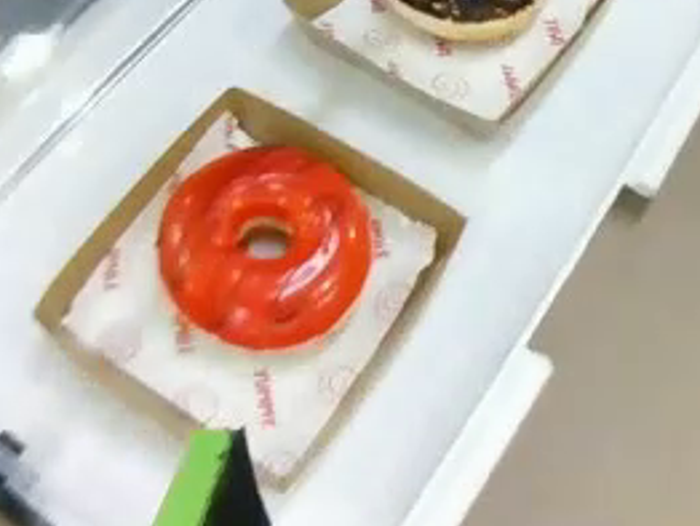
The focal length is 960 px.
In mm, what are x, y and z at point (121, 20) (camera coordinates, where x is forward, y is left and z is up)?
(283, 71, 73)

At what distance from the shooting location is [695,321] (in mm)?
433

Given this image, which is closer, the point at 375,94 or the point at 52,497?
the point at 52,497

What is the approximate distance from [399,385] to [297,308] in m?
0.059

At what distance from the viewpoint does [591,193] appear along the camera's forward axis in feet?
1.500

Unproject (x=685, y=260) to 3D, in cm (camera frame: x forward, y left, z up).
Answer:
(44.8, -16.2, 0.0)

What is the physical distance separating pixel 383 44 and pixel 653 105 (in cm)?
14.5

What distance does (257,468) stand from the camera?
15.52 inches

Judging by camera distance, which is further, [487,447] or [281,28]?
[281,28]

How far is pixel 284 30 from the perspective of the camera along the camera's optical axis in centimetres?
49.7

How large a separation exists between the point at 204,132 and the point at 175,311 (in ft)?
0.278

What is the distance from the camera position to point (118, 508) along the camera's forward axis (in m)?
0.392

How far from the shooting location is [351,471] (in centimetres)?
40.2

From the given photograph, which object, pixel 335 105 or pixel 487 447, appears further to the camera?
pixel 335 105

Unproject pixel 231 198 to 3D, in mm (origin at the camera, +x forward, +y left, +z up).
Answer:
(413, 52, 27)

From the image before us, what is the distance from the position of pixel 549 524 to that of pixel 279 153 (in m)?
0.200

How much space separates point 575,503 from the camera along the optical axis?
0.398 m

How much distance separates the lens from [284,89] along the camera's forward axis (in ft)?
1.578

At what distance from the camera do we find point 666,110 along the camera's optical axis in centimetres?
45.7

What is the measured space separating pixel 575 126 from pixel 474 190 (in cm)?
6.6

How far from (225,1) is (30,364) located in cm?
21.9
